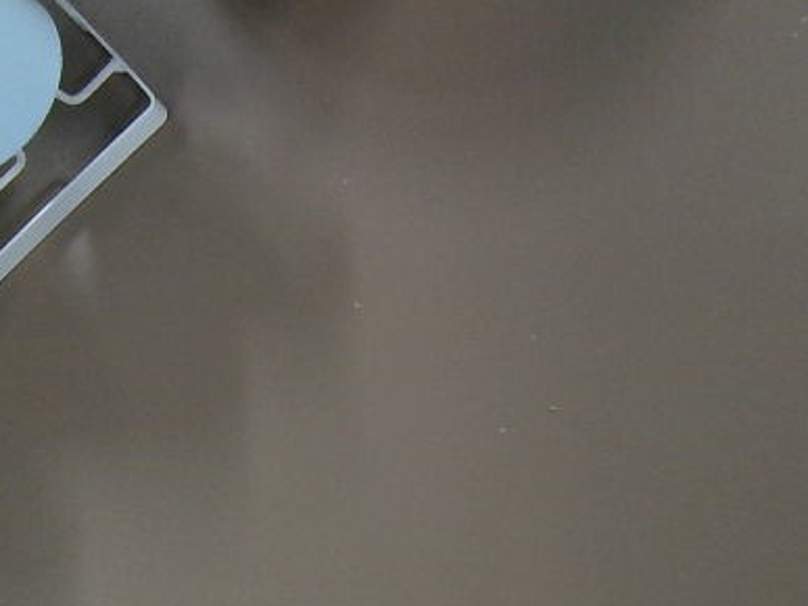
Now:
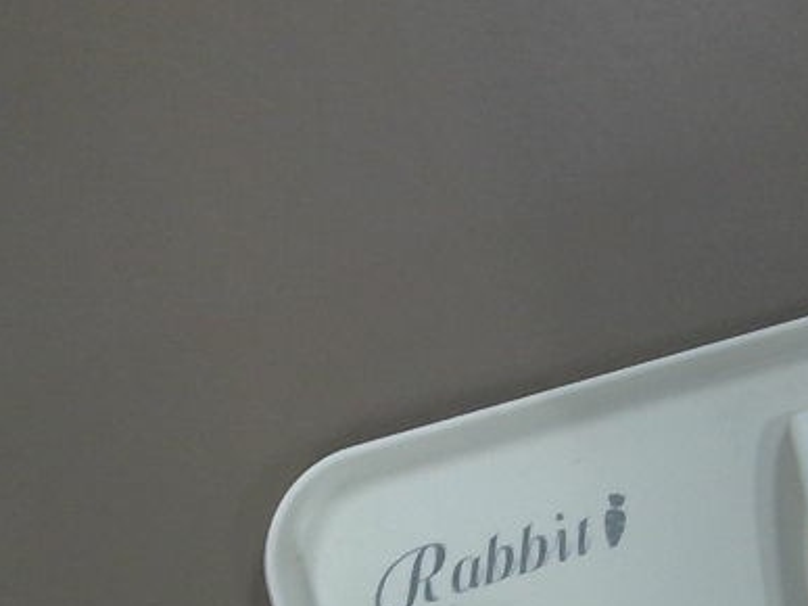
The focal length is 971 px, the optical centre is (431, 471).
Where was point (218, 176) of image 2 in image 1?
out of view
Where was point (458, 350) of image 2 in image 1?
out of view
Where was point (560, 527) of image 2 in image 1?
out of view
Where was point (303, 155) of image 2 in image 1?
out of view
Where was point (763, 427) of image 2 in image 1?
out of view
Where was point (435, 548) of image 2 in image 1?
out of view
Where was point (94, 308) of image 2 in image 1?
out of view
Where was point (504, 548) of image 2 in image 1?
out of view
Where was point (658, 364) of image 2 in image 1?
out of view
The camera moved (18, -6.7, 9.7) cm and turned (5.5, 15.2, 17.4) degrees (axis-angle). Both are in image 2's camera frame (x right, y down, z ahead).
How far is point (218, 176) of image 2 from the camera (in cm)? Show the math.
Match in image 1: out of view, so can't triangulate
Depth ≈ 32.1 cm
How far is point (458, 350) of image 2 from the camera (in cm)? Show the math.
Match in image 1: out of view, so can't triangulate
Depth ≈ 32.0 cm
